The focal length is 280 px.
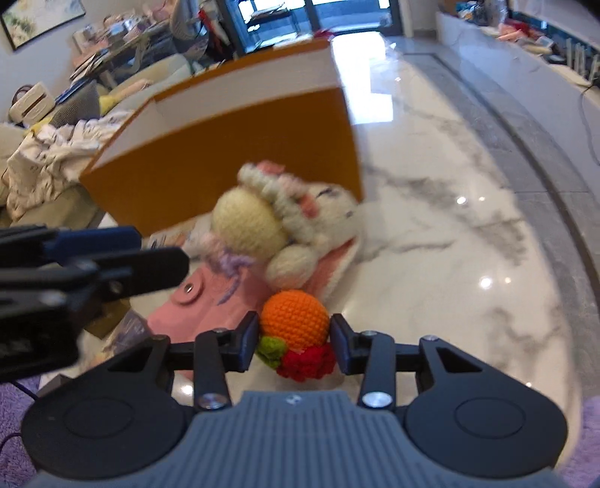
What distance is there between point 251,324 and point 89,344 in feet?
0.876

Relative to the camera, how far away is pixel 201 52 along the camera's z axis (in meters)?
1.437

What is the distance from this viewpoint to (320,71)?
0.329 m

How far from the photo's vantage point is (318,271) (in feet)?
0.620

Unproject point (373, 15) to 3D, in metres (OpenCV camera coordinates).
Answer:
(0.746, -2.309, 1.948)

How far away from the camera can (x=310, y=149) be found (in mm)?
203

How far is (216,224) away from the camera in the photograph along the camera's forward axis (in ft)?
0.531

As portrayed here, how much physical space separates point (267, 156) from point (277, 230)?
0.263 ft

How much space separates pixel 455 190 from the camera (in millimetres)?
236

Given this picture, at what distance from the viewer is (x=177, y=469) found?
33 mm

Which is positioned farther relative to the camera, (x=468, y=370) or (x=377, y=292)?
(x=377, y=292)

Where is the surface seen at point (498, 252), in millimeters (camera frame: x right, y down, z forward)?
(166, 2, 187)

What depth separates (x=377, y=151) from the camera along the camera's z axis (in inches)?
11.71

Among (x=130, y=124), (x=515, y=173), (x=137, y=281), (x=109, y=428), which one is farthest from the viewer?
(x=515, y=173)

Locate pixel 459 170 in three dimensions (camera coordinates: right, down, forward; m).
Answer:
(0.170, -0.083, 0.249)

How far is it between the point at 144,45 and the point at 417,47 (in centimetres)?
204.2

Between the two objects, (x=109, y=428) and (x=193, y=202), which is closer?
(x=109, y=428)

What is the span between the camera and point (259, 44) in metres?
2.083

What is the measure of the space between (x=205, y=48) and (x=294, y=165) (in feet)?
6.162

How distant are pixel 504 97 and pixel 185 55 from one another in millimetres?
1983

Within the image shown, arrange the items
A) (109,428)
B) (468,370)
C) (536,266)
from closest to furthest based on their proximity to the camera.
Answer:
(109,428)
(468,370)
(536,266)

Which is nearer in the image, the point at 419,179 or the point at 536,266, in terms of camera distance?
the point at 536,266

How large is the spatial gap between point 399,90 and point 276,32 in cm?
247.9
